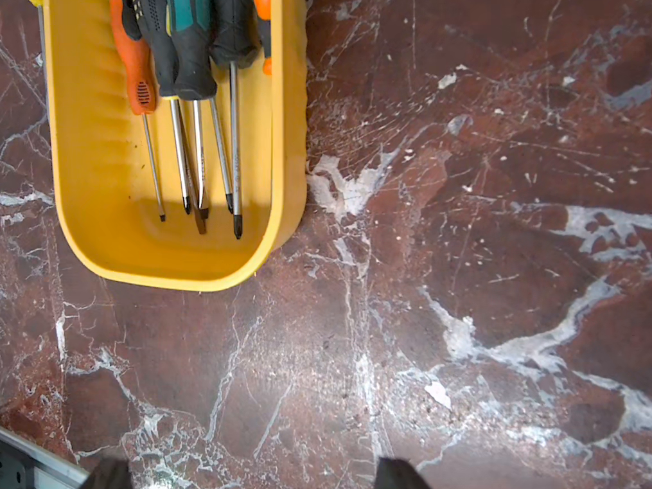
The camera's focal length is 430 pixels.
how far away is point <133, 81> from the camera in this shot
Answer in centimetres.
28.0 cm
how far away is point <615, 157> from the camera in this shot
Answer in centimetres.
22.5 cm
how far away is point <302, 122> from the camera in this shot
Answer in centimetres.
24.8 cm
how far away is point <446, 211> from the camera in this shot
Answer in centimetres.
25.0 cm
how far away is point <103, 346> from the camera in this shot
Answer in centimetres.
34.8 cm
